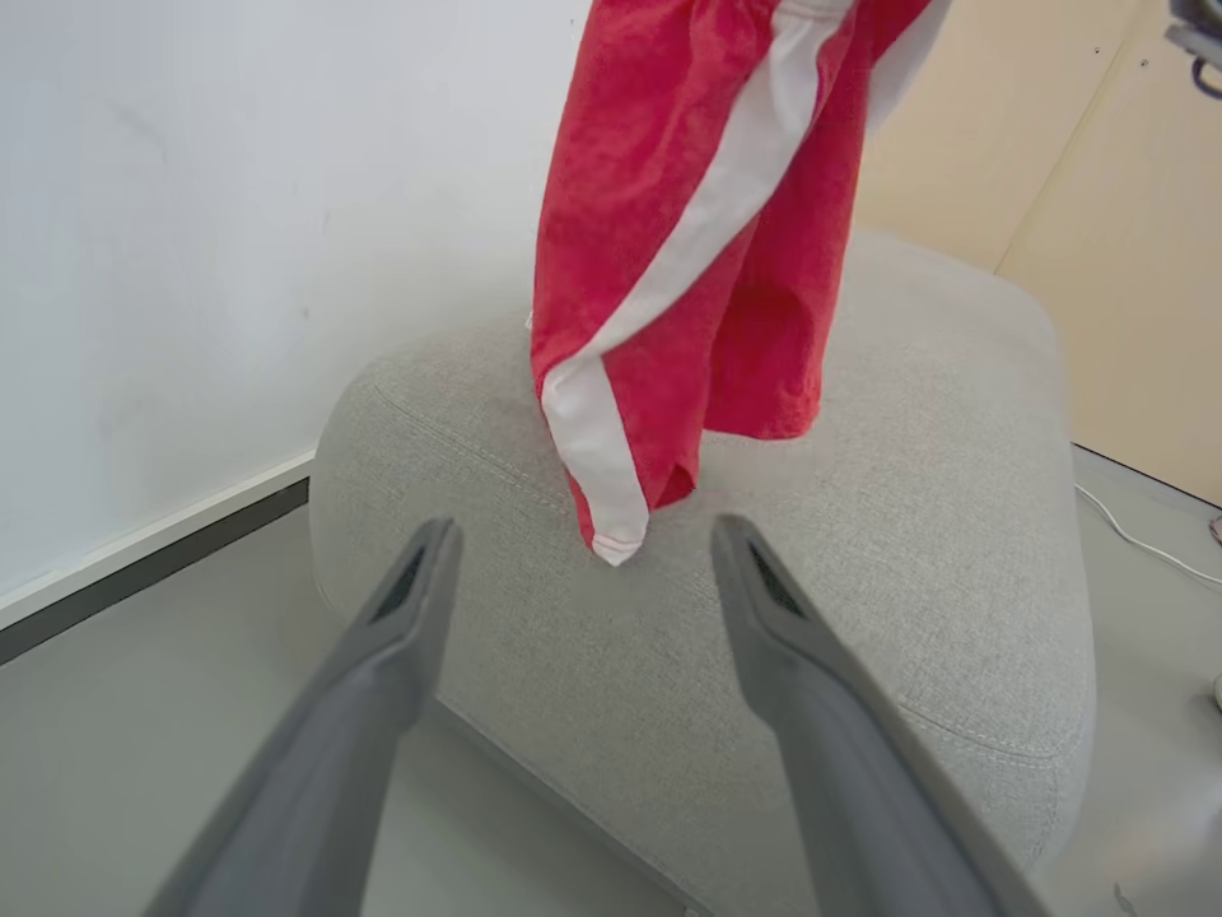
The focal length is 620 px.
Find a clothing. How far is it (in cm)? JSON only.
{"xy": [731, 91], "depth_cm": 21.6}
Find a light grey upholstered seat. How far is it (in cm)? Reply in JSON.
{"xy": [912, 504], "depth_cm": 40.1}
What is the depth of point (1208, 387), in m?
1.227
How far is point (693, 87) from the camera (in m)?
0.218
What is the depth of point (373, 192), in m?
0.653
